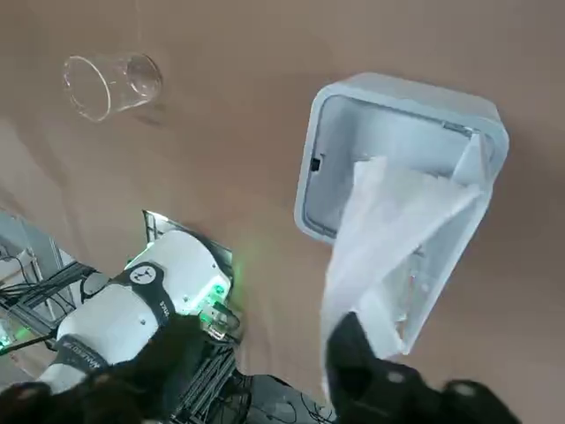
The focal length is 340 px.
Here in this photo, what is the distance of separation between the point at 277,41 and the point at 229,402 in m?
2.02

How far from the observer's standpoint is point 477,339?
0.45 meters

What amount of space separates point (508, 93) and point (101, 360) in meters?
0.54

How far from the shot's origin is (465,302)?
0.43 meters

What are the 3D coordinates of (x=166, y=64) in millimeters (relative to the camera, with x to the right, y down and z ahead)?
(-165, -209, 471)

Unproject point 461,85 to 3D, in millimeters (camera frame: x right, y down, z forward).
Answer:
(171, -127, 330)

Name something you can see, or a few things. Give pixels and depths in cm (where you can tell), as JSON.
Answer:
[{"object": "bin", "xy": [399, 105], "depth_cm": 25.7}, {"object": "tissue", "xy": [388, 239]}]

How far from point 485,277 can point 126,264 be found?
0.70 metres

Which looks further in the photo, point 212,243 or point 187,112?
point 212,243

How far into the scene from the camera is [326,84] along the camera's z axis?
0.39 meters

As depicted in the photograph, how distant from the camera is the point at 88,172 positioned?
66.8 cm

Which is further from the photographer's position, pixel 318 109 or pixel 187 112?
pixel 187 112

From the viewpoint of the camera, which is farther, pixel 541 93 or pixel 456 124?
pixel 541 93

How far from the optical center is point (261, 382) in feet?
6.34

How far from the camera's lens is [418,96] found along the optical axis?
275 mm

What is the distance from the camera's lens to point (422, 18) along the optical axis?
0.32 m

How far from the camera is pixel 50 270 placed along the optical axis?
8.829ft
